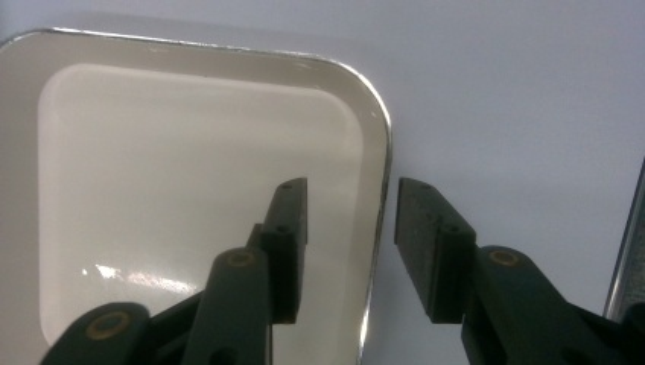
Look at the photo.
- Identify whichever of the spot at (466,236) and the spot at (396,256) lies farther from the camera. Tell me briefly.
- I think the spot at (396,256).
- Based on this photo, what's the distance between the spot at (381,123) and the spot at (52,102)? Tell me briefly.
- It's about 13.1 centimeters.
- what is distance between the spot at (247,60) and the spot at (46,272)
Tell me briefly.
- Approximately 12.6 centimeters.
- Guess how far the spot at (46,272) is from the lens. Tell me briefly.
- The camera is 14.2 centimeters from the spot at (46,272).
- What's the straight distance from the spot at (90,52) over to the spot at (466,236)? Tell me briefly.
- Roughly 14.6 centimeters in a straight line.
